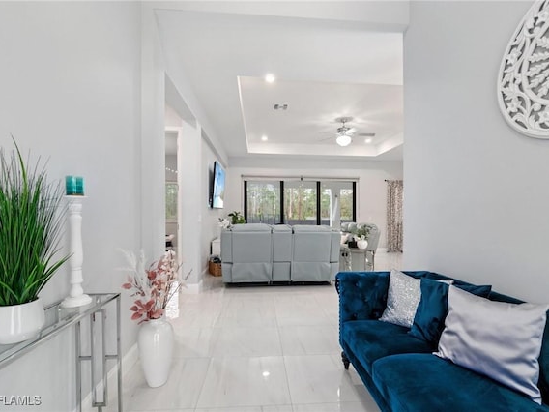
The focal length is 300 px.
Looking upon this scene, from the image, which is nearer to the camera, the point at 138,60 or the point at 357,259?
the point at 138,60

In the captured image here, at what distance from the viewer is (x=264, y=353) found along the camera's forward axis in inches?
96.7

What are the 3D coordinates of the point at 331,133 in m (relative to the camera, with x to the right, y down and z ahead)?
(1.26, -1.59, 6.51)

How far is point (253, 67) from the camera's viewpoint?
3221mm

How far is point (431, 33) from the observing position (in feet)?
7.34

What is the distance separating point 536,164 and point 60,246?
238 centimetres

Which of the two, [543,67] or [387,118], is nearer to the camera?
[543,67]

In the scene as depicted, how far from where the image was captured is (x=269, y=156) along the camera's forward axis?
803 cm

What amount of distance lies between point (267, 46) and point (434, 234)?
2286 millimetres

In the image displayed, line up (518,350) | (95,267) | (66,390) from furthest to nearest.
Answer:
(95,267)
(66,390)
(518,350)

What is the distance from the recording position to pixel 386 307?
6.80 feet

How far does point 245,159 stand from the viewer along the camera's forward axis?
836 centimetres

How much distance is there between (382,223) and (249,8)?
23.4 feet

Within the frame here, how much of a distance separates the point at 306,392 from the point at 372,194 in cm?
715

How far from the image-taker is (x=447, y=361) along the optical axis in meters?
1.40

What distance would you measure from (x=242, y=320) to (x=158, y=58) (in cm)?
266

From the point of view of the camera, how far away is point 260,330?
2.93m

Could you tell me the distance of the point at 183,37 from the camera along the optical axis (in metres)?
2.76

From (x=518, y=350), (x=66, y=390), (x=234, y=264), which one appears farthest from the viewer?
(x=234, y=264)

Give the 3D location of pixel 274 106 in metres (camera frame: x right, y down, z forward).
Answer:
(0.00, -1.64, 4.91)

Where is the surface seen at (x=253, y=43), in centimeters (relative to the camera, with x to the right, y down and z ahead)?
(-19, -155, 283)

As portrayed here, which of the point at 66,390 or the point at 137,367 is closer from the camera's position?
the point at 66,390

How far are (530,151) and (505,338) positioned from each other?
0.91 meters
